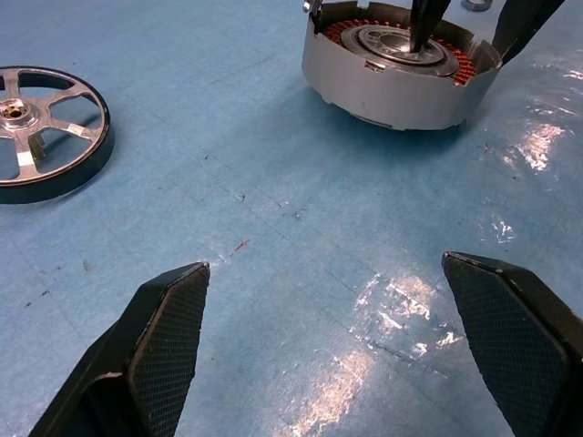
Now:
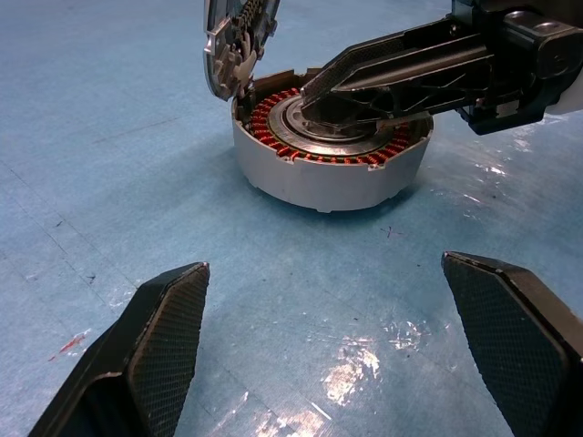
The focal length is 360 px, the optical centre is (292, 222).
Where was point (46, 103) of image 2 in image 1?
[161, 51]
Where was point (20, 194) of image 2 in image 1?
[168, 134]
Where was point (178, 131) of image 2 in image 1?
[281, 67]
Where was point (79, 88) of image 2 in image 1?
[184, 33]
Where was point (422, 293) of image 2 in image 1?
[518, 201]
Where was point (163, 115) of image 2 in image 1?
[263, 52]
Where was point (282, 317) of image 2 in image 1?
[399, 223]
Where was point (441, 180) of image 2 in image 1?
[535, 95]
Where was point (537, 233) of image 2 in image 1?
out of view
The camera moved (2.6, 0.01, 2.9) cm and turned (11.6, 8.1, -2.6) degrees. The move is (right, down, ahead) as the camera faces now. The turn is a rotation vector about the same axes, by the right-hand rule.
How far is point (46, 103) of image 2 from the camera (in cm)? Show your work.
Match in image 1: (161, 51)
Lens distortion: too large to triangulate
Depth ~ 18.9 cm
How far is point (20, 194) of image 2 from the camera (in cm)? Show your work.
Match in image 1: (168, 134)
Lens distortion: too large to triangulate
Depth ~ 14.5 cm
